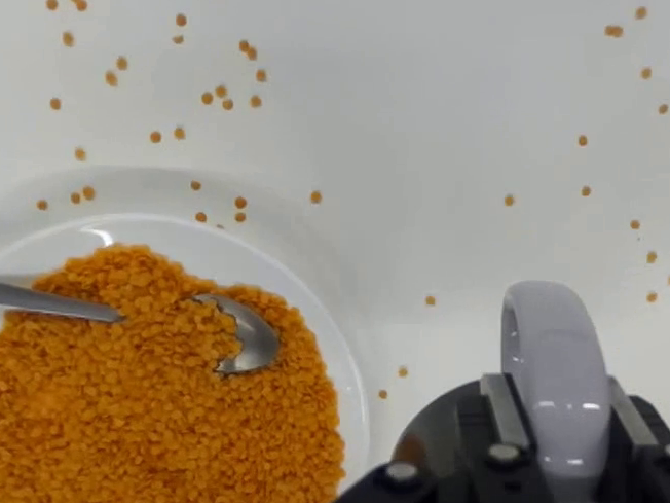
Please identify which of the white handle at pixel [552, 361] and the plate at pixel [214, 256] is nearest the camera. white handle
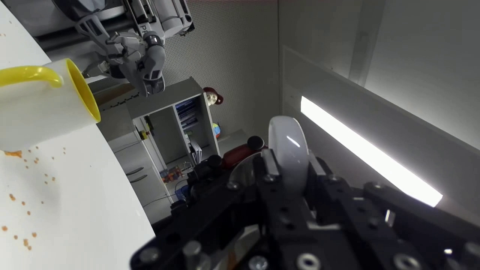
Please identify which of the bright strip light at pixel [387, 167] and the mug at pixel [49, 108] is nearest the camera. mug
